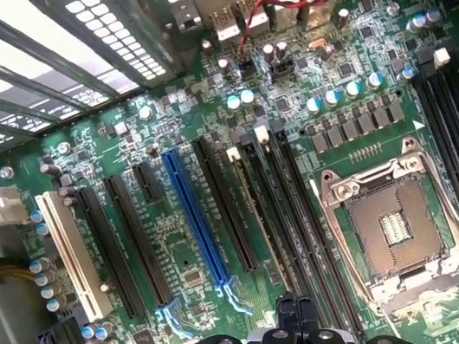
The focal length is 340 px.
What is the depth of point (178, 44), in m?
0.210
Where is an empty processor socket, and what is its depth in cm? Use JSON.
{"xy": [396, 225], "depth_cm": 22.0}
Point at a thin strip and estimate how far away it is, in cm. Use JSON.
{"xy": [262, 217], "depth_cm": 22.0}
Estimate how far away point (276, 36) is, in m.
0.215
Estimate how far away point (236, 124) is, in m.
0.219
